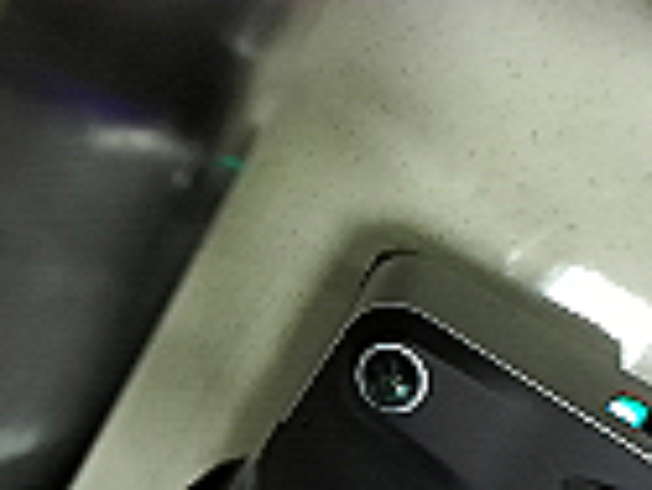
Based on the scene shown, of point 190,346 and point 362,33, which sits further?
point 190,346

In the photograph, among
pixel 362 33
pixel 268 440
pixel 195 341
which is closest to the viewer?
pixel 268 440

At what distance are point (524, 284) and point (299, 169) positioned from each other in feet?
1.115

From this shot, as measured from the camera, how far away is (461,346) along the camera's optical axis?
345mm

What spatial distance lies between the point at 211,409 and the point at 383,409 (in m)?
0.486

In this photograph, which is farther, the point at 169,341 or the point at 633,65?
the point at 169,341

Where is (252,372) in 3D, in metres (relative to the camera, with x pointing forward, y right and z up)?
(0.735, -0.113, -0.200)

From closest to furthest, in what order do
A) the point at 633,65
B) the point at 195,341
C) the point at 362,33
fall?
the point at 633,65, the point at 362,33, the point at 195,341

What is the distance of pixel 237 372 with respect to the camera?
74.4cm

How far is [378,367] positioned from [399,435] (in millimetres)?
56

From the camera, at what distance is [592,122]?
0.561m

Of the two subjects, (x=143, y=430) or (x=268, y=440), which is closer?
(x=268, y=440)

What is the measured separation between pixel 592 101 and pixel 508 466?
0.439 m

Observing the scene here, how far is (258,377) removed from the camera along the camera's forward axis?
733 mm

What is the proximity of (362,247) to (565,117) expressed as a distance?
301mm

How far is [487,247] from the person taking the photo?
0.607 meters

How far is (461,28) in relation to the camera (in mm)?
601

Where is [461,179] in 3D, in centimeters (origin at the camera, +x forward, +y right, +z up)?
(60.8, 17.5, 8.4)

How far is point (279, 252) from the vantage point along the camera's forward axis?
0.700 meters

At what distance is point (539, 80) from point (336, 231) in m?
0.321

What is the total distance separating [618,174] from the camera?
1.833 ft

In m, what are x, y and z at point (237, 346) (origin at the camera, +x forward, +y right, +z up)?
(0.745, -0.140, -0.161)

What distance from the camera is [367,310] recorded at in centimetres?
37.0
